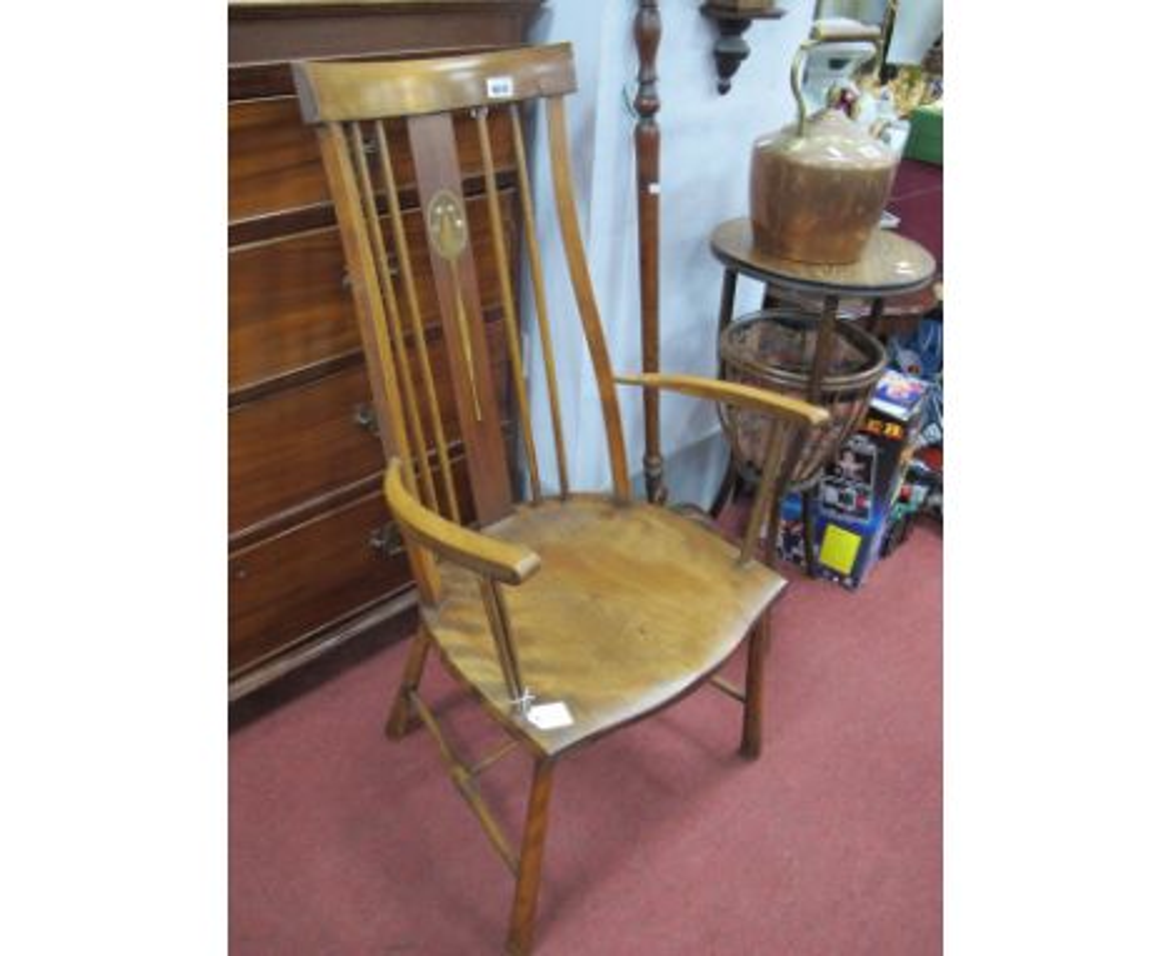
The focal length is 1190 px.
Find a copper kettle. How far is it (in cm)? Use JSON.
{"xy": [819, 173], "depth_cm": 170.2}
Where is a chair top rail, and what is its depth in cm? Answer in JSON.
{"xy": [431, 83], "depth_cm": 149.8}
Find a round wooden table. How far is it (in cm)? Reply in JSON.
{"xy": [824, 286], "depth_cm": 176.1}
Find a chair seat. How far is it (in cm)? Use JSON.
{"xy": [604, 614], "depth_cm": 158.0}
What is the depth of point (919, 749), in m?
1.951
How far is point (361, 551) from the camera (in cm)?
185.6
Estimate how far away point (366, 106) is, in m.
1.444
